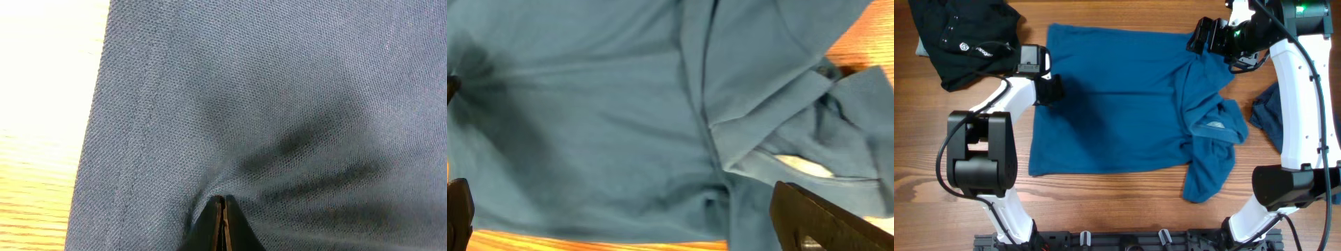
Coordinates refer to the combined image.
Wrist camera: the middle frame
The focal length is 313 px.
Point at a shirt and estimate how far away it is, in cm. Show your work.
Position in the image: (611, 53)
Edges: (462, 81), (888, 81)
Span in pixels = 888 - 462 = 426 px
Actual span ≈ 53.3 cm
Depth = focal length × actual span / span in pixels = 313 × 53.3 / 426 = 39.2 cm
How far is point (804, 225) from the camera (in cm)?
7.9
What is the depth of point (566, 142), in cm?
42.8
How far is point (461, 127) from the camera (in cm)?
49.5
